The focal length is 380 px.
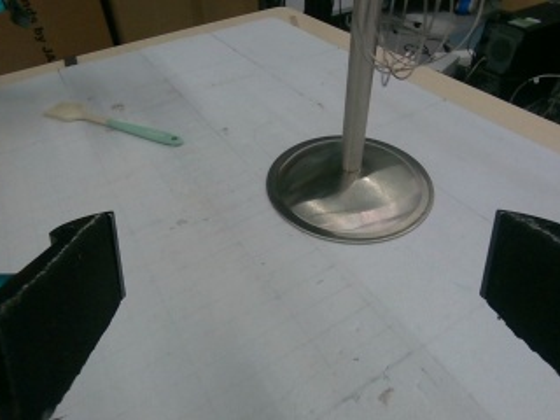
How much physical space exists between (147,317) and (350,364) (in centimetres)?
13.5

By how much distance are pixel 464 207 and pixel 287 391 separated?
8.30 inches

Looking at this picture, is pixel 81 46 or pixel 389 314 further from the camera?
pixel 81 46

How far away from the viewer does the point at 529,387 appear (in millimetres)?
217

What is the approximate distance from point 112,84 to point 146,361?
1.362ft

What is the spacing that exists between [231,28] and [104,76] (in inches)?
9.41

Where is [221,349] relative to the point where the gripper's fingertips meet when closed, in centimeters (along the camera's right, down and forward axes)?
(-4.0, 8.1, 12.4)

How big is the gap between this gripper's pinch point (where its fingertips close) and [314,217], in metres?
0.201

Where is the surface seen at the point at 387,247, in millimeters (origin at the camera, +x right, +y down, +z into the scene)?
(81, 29, 294)

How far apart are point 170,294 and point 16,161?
261 mm

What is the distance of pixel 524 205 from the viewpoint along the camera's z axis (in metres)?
0.323

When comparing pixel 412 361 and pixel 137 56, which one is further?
pixel 137 56

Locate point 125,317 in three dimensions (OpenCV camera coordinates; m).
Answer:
(-0.106, 0.073, 0.254)

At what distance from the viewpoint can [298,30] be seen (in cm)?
63.5

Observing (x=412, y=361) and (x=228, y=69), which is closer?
(x=412, y=361)

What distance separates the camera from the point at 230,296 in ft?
0.868

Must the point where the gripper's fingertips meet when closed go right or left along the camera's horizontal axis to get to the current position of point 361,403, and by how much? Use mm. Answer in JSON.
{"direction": "right", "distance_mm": 42}

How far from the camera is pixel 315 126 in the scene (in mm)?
420

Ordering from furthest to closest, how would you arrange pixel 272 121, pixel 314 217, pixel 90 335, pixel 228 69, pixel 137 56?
pixel 137 56 → pixel 228 69 → pixel 272 121 → pixel 314 217 → pixel 90 335

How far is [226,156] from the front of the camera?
1.262 feet

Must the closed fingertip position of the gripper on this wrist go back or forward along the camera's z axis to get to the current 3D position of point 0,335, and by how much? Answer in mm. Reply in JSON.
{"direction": "back", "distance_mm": 62}

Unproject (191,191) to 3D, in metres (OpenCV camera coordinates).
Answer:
(-0.082, -0.017, 0.347)

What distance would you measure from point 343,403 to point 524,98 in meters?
1.718

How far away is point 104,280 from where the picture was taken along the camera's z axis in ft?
0.263

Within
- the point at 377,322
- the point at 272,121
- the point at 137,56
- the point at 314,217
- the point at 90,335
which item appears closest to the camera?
the point at 90,335

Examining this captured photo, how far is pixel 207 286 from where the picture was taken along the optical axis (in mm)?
271

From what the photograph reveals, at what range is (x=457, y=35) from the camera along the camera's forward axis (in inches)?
88.09
